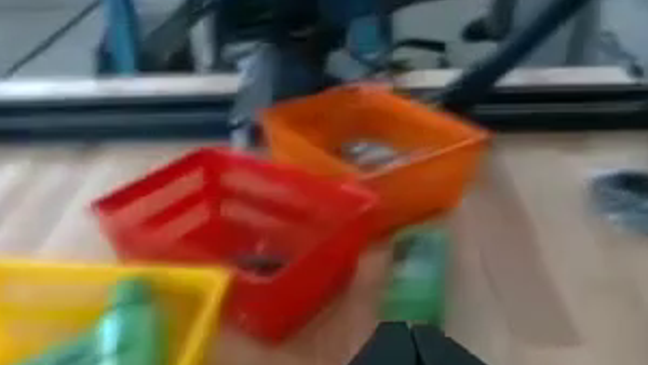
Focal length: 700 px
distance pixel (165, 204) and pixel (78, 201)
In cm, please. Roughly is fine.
12 centimetres
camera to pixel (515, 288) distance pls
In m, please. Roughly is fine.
0.44 metres
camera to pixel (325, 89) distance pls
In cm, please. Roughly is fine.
63 centimetres
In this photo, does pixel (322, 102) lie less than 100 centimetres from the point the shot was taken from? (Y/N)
Y
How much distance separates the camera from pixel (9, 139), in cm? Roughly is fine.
69 centimetres
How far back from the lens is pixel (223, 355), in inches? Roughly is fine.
15 inches
